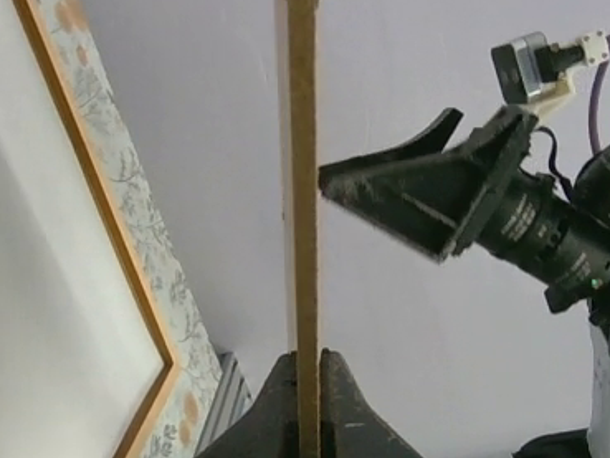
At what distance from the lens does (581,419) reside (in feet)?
3.042

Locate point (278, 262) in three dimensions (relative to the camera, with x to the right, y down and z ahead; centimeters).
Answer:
(-3.5, 4.6, 87.6)

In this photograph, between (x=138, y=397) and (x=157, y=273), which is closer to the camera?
(x=138, y=397)

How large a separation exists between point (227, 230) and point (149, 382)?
269 mm

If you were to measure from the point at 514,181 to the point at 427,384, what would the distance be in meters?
0.566

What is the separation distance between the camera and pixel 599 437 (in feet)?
1.798

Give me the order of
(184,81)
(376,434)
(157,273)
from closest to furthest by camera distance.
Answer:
(376,434), (157,273), (184,81)

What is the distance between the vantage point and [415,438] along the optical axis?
3.121ft

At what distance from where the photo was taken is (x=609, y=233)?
42.8 centimetres

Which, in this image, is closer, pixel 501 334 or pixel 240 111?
pixel 240 111

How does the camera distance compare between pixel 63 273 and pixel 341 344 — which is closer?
pixel 63 273

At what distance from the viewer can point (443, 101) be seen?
0.791 metres

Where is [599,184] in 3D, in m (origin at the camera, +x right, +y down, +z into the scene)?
(0.191, -0.029, 0.417)

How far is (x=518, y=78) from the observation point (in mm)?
429

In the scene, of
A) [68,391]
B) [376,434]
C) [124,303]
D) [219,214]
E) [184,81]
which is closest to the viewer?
[376,434]

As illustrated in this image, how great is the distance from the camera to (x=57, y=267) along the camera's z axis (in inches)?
21.17

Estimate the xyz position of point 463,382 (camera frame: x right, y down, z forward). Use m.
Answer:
(0.229, 0.222, 0.913)

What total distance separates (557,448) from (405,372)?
12.70 inches

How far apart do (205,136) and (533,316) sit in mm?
497

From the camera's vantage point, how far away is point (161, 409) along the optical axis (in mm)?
631

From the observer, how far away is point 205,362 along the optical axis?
81.6cm

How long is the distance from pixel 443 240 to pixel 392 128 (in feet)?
1.438

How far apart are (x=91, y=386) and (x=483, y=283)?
0.531 metres
